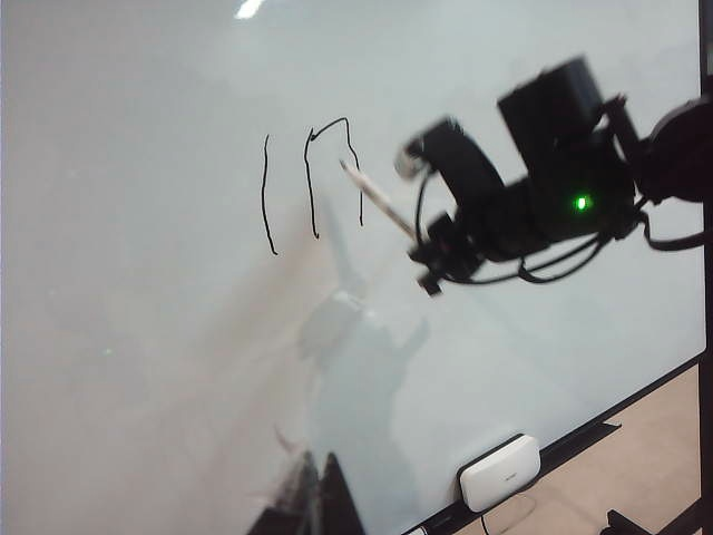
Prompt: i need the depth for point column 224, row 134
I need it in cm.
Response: 48.4 cm

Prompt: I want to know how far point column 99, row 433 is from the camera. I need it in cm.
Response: 47.7 cm

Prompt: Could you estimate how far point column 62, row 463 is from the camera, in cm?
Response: 46.6 cm

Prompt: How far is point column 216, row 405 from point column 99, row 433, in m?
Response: 0.107 m

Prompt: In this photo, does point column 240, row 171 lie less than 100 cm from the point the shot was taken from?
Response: yes

